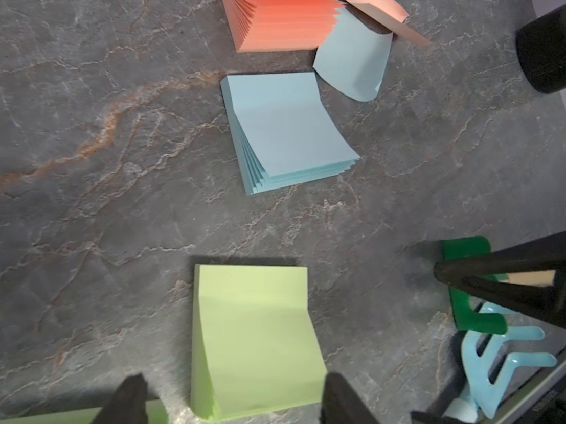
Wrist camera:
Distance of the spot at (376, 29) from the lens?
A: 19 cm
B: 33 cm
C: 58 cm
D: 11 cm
B
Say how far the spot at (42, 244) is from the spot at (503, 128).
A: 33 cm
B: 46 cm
B
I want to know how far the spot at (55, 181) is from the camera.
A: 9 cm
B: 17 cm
B
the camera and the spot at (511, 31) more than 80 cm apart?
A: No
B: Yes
A
